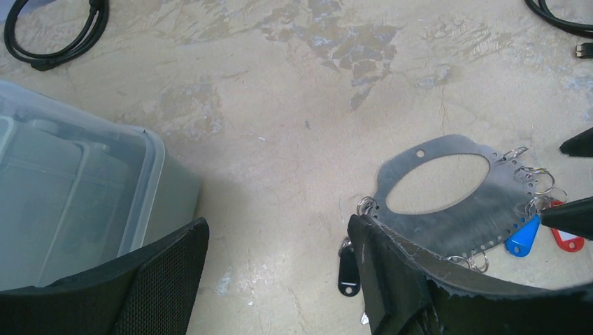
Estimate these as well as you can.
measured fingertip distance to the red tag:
30 cm
